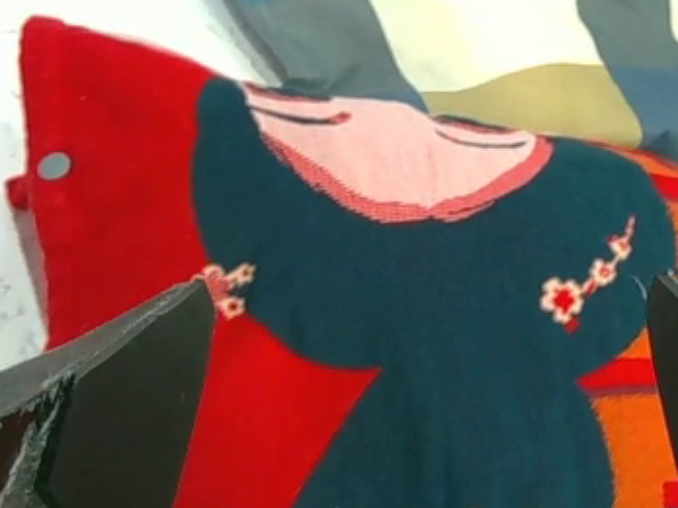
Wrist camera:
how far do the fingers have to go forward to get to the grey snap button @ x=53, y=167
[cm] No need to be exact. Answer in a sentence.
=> Along where the gripper points, the separation between its tips and the grey snap button @ x=53, y=167 is 15 centimetres.
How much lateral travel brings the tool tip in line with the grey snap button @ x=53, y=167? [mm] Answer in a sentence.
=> The left/right gap between the gripper fingers and the grey snap button @ x=53, y=167 measures 167 millimetres to the left.
